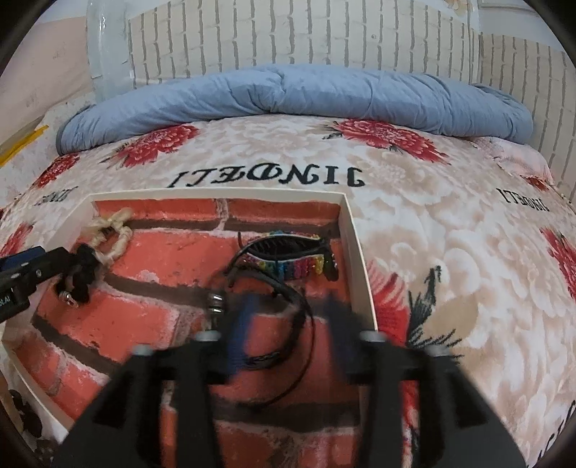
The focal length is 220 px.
Q: Could you check which is nearer to the camera, the point at <394, 318> or the point at <352, 184>?
A: the point at <394, 318>
Q: Does the camera see the point at <382, 131> from a shorter distance than the point at <423, 154>?
A: no
Q: Estimate the camera's range to the point at <185, 152>.
A: roughly 36.9 centimetres
Q: Which sits further from the lens, the point at <388, 72> or the point at <426, 171>?
A: the point at <388, 72>
Q: How far is the point at <394, 318> to the point at <352, 184>?
A: roughly 18.3 centimetres
